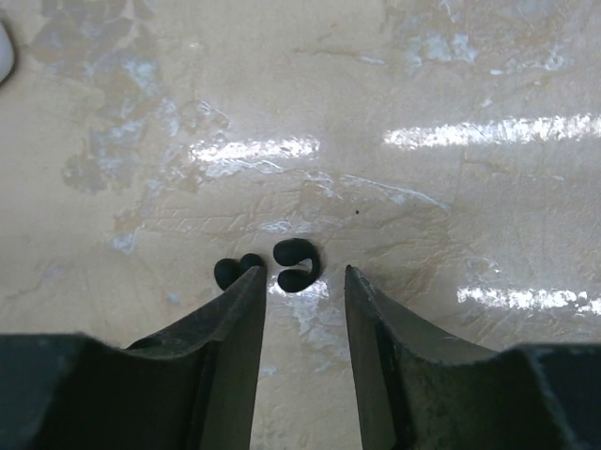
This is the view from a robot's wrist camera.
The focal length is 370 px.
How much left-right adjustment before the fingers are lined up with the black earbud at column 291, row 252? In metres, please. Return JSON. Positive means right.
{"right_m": -0.007}
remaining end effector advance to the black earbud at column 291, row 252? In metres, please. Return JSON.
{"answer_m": 0.027}
